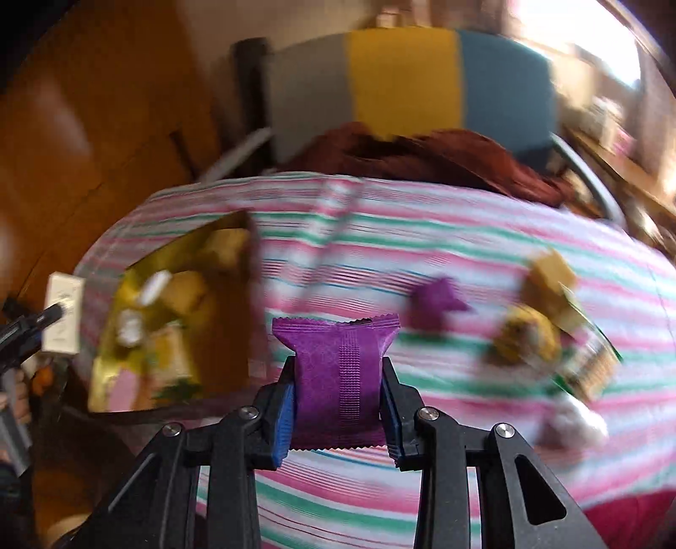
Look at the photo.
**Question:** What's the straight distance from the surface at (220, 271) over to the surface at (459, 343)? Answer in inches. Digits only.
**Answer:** 12.6

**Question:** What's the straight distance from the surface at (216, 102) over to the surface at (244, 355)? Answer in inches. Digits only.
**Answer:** 59.3

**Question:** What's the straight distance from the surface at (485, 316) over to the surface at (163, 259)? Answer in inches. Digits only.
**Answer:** 19.0

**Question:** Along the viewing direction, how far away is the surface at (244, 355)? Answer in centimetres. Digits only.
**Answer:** 26.9

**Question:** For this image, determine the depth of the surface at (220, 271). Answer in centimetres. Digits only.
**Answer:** 34.3

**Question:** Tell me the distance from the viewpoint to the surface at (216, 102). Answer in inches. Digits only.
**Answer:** 41.1

